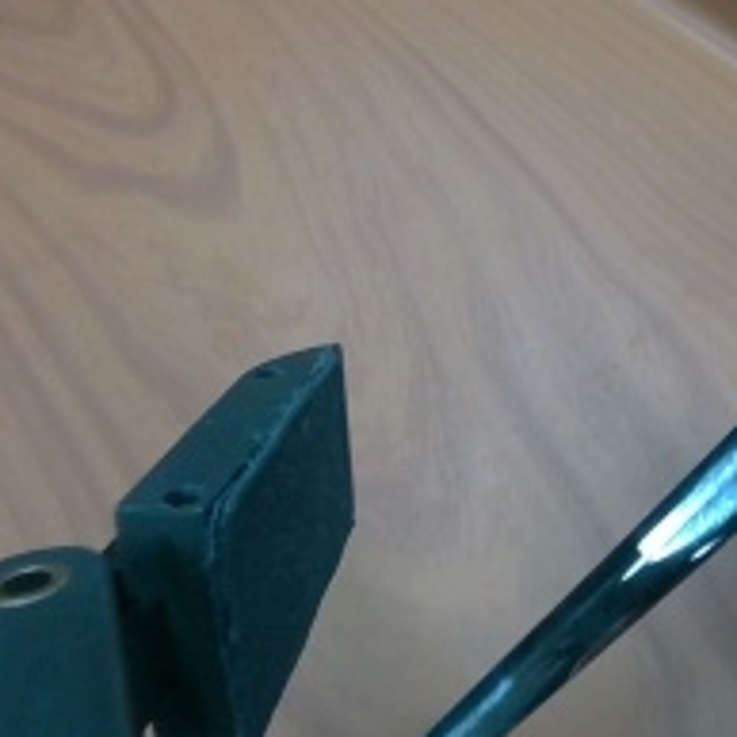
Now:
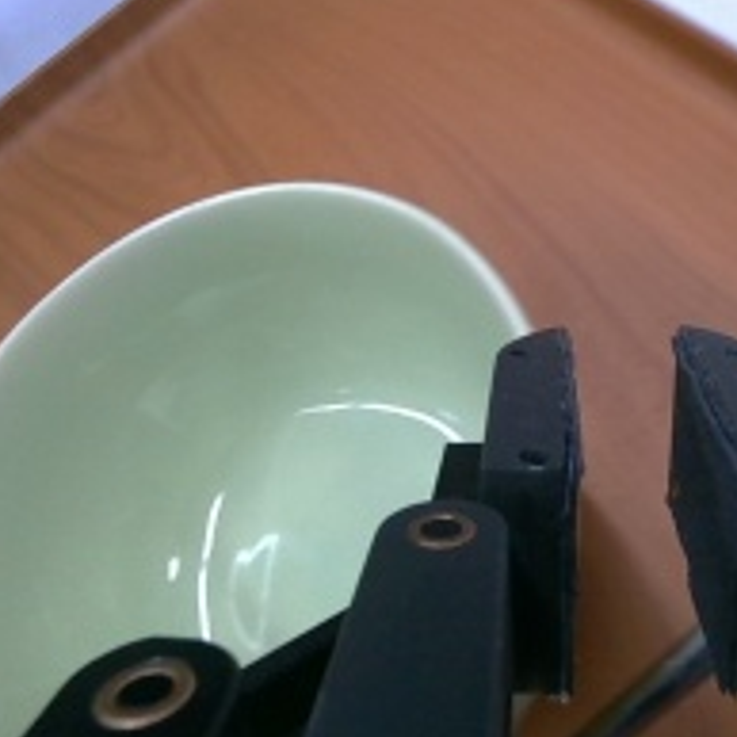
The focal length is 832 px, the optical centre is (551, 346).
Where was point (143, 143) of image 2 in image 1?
[42, 17]
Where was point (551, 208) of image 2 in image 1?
[519, 126]
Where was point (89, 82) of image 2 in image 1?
out of view
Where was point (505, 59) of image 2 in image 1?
out of view
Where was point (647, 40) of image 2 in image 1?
out of view
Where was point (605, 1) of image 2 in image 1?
out of view
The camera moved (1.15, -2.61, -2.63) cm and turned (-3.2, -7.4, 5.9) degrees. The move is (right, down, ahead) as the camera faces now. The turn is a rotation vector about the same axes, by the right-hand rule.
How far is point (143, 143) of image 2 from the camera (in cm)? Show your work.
In image 1: (42, 17)
Lens distortion: small
Without the rotation = (42, 17) rotated by (3.2, 7.4, -5.9) degrees = (140, 34)
Shift in y = 34 - 143 = -109 px
Pixels from centre = 34 - 346 = -312 px
Depth = (focal length * move down - pixels from centre * move ahead) / shift = (832 * (-2.61) - (-312) * (-2.63)) / (-109) = (-2171.52 - 820.56) / (-109) = -2992.08 / (-109) = 27.5 cm
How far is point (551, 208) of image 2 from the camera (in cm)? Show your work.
In image 1: (519, 126)
Lens distortion: small
Without the rotation = (519, 126) rotated by (3.2, 7.4, -5.9) degrees = (602, 74)
Shift in y = 74 - 208 = -134 px
Pixels from centre = 74 - 346 = -272 px
Depth = (focal length * move down - pixels from centre * move ahead) / shift = (832 * (-2.61) - (-272) * (-2.63)) / (-134) = (-2171.52 - 715.36) / (-134) = -2886.88 / (-134) = 21.5 cm
